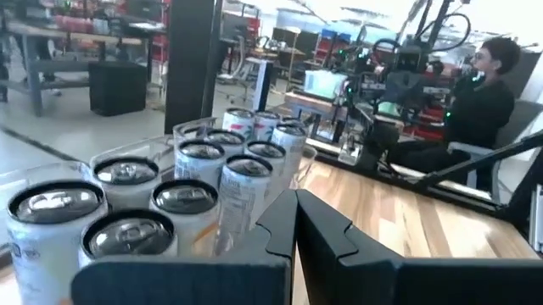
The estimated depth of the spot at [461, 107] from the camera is 1999 mm.
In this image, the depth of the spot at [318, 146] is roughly 905 mm.
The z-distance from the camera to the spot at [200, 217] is 235 mm.
